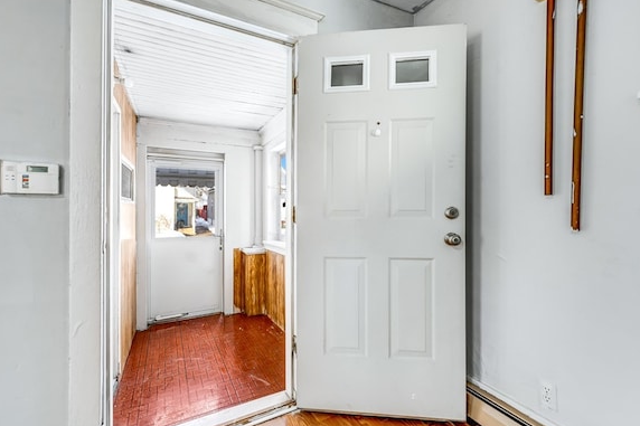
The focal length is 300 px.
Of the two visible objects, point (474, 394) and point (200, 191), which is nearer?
point (474, 394)

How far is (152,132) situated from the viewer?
10.7ft

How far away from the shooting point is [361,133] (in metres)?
1.56

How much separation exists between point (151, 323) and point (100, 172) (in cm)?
274

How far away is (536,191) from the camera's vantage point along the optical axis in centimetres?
134

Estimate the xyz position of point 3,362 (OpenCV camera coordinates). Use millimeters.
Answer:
(-1133, 536, 1049)

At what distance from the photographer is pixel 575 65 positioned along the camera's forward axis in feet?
3.87

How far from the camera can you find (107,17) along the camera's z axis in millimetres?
1213

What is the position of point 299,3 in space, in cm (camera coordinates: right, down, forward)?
(-11, -110, 157)

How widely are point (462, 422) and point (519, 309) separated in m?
0.64

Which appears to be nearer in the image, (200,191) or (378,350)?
(378,350)

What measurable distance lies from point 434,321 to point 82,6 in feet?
6.75

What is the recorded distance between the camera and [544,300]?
1.33m

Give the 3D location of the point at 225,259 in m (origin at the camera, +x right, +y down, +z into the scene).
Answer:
(-1.17, 0.58, 3.70)

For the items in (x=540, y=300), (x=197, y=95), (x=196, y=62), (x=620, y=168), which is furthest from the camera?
(x=197, y=95)

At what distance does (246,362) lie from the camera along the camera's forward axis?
2403 mm

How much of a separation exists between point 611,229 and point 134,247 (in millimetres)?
3579

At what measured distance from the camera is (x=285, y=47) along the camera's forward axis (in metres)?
1.65

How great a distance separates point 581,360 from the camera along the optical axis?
1208 mm

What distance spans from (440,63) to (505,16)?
338mm

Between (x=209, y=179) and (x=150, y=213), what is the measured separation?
783mm

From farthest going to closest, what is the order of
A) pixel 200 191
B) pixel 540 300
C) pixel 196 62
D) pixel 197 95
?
pixel 200 191
pixel 197 95
pixel 196 62
pixel 540 300

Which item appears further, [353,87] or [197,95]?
[197,95]
